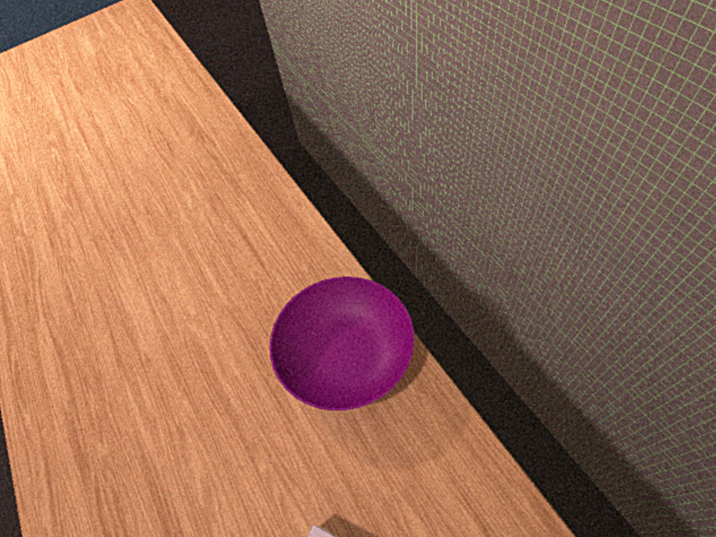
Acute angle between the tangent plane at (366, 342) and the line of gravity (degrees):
90
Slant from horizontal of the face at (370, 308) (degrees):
38
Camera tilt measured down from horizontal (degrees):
56
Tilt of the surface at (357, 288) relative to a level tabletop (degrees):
54
